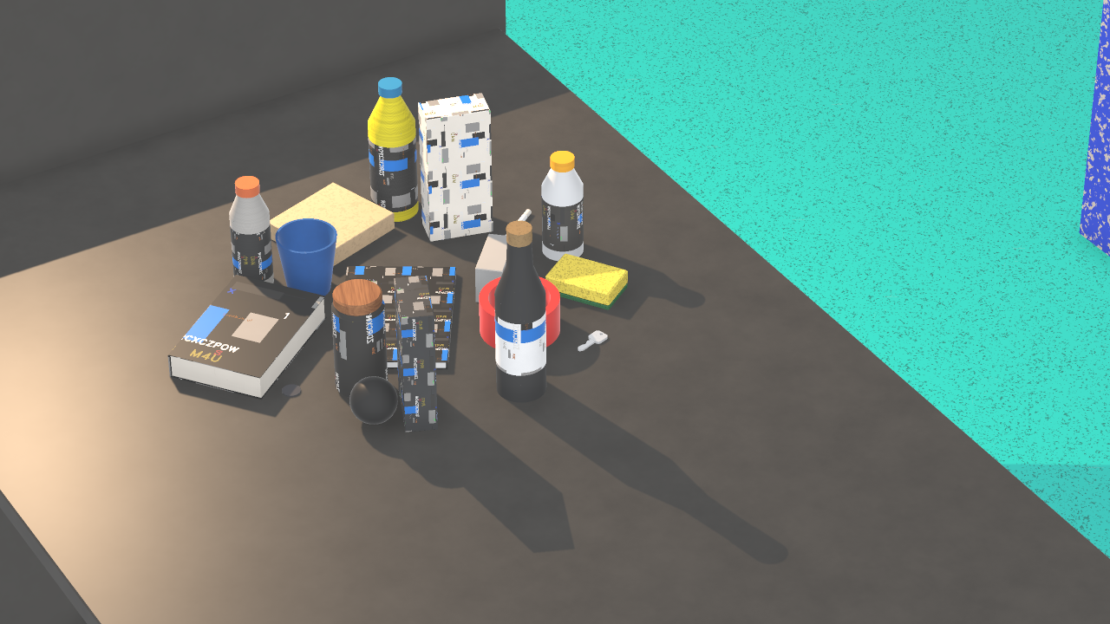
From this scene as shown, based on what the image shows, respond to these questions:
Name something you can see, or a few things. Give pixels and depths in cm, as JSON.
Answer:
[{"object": "bottle", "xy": [393, 152], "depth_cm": 422.6}, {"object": "sponge", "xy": [588, 281], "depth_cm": 413.4}]

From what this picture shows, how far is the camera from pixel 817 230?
5.649 m

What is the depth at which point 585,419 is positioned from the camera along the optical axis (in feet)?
12.961

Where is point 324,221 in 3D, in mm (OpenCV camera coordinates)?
(-285, -112, 4150)

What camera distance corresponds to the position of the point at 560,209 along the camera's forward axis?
13.673 ft

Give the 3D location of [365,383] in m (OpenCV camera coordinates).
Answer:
(-0.222, 0.084, 3.917)

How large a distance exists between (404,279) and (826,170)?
201.9 centimetres

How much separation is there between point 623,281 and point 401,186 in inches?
12.75

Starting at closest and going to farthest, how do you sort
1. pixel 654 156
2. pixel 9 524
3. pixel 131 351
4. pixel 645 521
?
pixel 645 521 → pixel 131 351 → pixel 9 524 → pixel 654 156

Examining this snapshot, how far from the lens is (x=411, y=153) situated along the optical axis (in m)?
4.242

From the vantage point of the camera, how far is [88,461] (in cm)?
389.1

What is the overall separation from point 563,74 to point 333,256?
6.513 feet

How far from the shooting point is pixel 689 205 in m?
4.314

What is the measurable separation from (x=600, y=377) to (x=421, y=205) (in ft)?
1.305

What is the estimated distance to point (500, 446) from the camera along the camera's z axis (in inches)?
153.88

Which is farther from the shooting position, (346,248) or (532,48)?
(532,48)

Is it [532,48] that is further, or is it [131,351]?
[532,48]

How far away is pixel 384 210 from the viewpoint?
4265 millimetres
